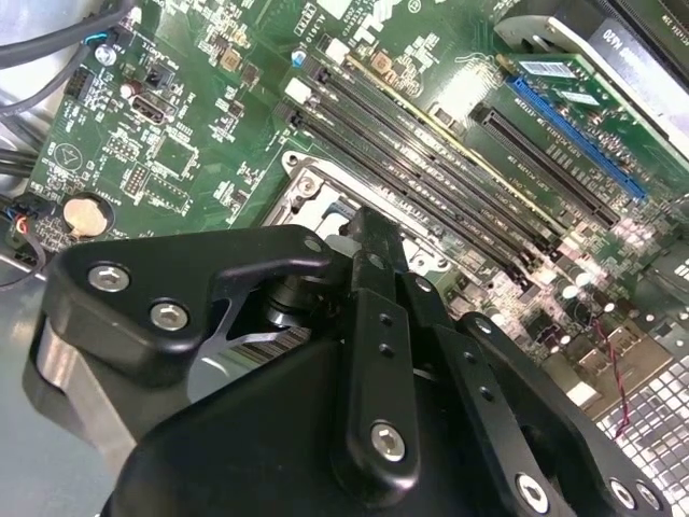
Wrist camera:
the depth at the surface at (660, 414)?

0.211 m.

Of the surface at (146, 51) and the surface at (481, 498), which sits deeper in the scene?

The surface at (146, 51).

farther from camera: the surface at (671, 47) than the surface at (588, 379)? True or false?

False.

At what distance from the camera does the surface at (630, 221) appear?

0.222 m.

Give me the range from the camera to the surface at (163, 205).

0.209 m.

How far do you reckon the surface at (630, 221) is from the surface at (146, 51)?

0.248 m.

